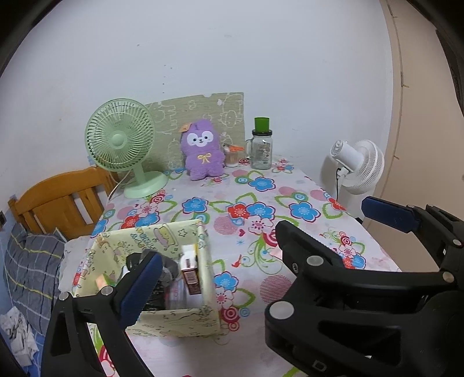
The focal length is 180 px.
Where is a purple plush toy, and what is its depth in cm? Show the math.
Position in the image: (202, 152)
Endpoints: (183, 154), (220, 145)
Apparent span = sqrt((220 - 183)^2 + (154 - 145)^2) = 38 px
True span ≈ 13.4 cm
Depth = focal length * true span / apparent span = 180 * 13.4 / 38 = 63.5 cm
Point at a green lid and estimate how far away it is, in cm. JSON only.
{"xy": [262, 124], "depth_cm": 56.3}
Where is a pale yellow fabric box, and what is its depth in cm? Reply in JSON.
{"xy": [186, 319], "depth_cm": 15.5}
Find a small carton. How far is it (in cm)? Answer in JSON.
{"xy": [190, 274], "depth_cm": 22.4}
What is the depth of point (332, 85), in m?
0.636
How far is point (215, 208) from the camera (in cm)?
45.9
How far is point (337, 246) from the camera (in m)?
0.327
